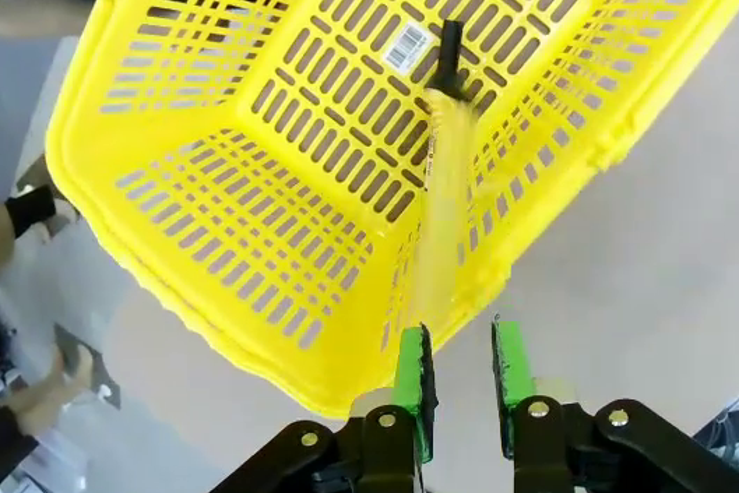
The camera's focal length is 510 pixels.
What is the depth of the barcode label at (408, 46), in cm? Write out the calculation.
Physical size: about 4.0 cm
Edge pixels: (392, 68), (423, 28)
Apparent size = sqrt((423 - 392)^2 + (68 - 28)^2) = 51 px
Distance = focal length * physical size / apparent size = 510 * 4.0 / 51 = 40.0 cm
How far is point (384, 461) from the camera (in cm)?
8.9
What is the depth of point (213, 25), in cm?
30.7
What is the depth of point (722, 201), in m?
0.394
